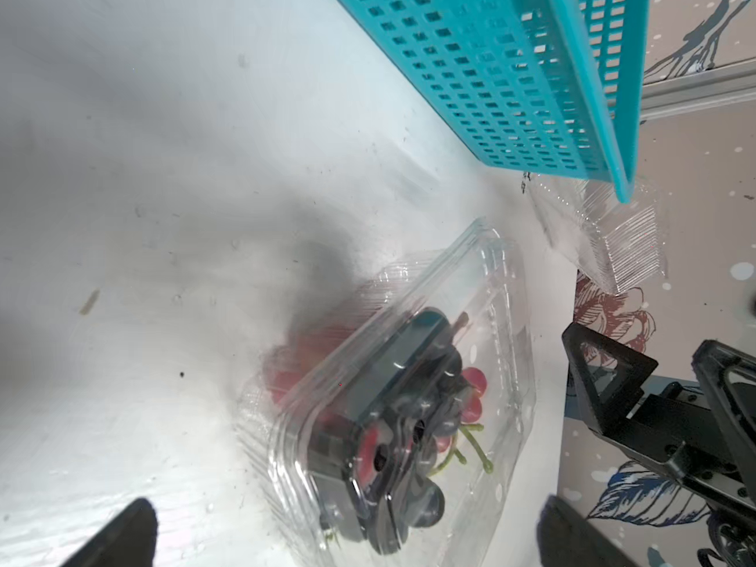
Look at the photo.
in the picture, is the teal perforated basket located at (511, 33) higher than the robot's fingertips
yes
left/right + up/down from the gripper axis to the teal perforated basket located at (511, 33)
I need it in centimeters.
right: 7.4 cm, up: 10.6 cm
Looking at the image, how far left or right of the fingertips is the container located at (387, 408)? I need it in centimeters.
right: 1.5 cm
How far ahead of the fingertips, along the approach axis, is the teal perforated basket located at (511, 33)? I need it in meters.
0.141 m
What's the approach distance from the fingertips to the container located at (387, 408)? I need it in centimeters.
4.4 cm
